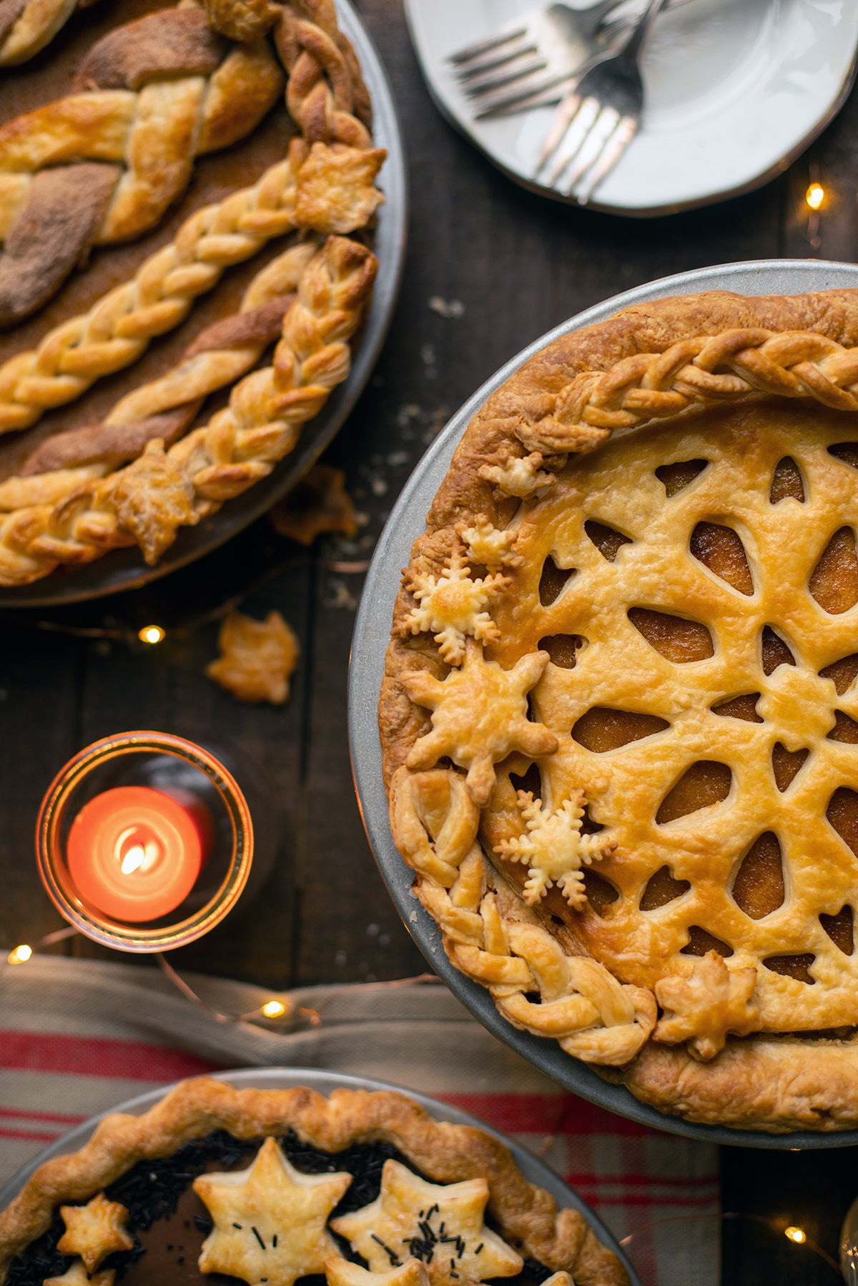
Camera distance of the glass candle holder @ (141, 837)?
The glass candle holder @ (141, 837) sits about 42.9 centimeters away.
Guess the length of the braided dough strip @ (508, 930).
It measures roughly 8.8 centimeters.
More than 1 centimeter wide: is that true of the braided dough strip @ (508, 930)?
yes
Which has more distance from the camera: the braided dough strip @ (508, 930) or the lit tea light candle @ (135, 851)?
Farther: the lit tea light candle
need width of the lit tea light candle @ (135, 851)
About 3.9 centimeters, judging by the image.
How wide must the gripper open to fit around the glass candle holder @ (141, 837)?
Probably around 6.3 centimeters.
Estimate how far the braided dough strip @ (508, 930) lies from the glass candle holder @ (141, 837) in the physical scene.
Around 12.2 centimeters.
